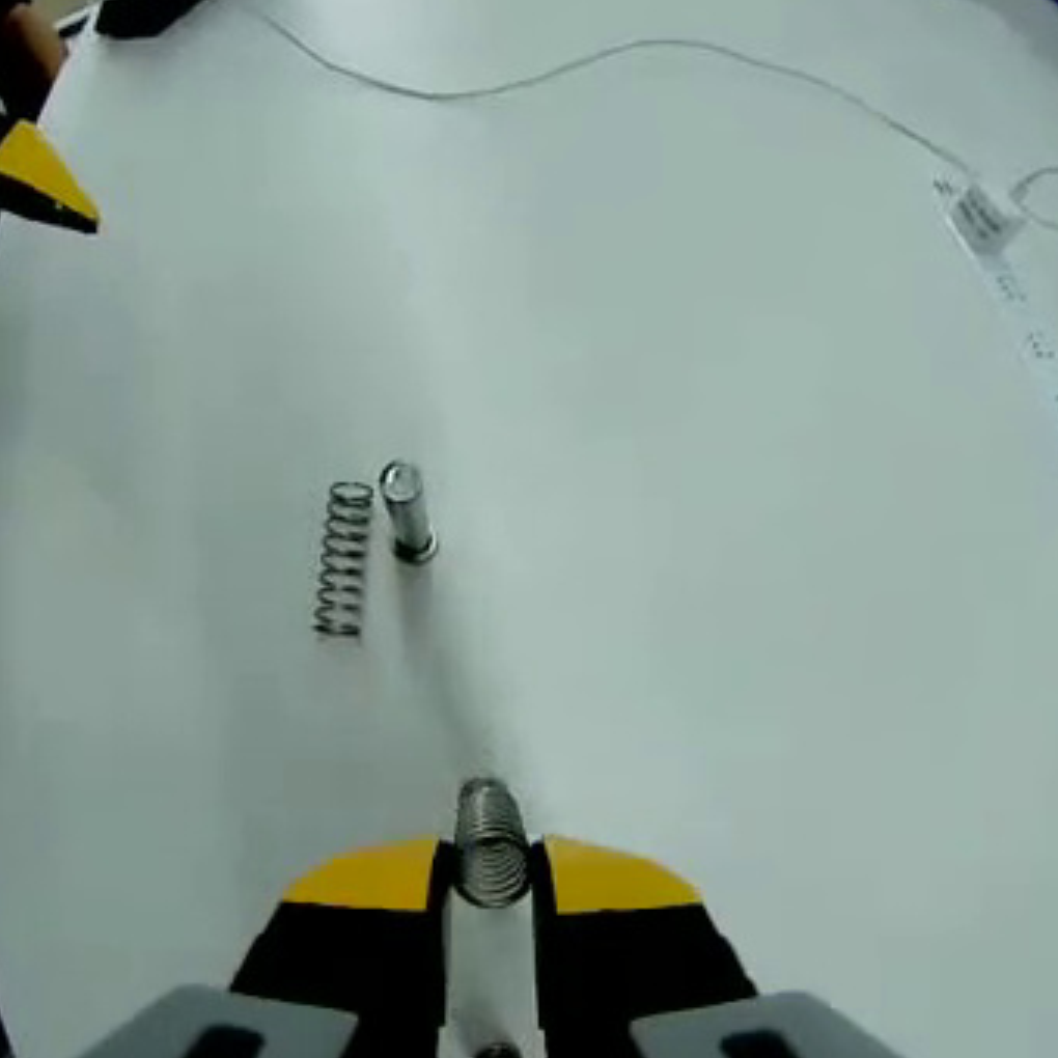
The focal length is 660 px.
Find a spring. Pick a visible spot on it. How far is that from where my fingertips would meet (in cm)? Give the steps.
Where the fingertips would meet: pixel (512, 832), depth: about 12.5 cm
Spring: pixel (346, 511), depth: about 22.9 cm
Ahead = object depth - fingertip depth = 22.9 - 12.5 = 10.4 cm
Right of the fingertips: about -5.6 cm
Down from the fingertips: about -6.9 cm
Total distance = sqrt(ahead^2 + right^2 + down^2) = sqrt(10.4^2 + (-5.6)^2 + (-6.9)^2) = 13.7 cm
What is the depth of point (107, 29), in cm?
33.0
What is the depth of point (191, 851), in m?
0.191
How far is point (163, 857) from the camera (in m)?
0.189
